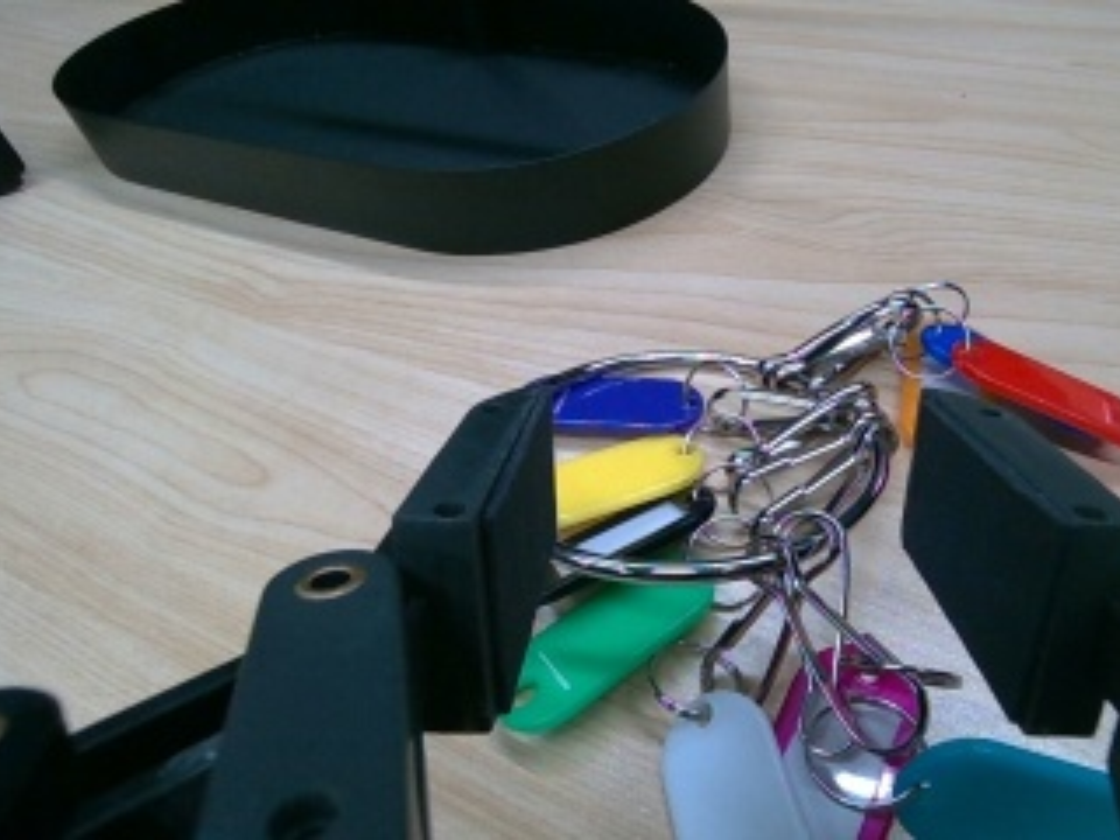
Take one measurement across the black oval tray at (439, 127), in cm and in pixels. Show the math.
Physical size ~ 24.4 cm
Opposite edges: (82, 126), (726, 126)
Size in the image = 726 - 82 = 644 px
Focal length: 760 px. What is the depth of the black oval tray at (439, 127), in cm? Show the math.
Depth = focal length * physical size / size in the image = 760 * 24.4 / 644 = 28.8 cm
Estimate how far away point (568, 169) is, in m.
0.227
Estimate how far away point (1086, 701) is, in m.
0.076
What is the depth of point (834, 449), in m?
0.166
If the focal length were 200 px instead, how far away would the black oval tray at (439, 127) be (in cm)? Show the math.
Depth = focal length * physical size / size in the image = 200 * 24.4 / 644 = 7.6 cm
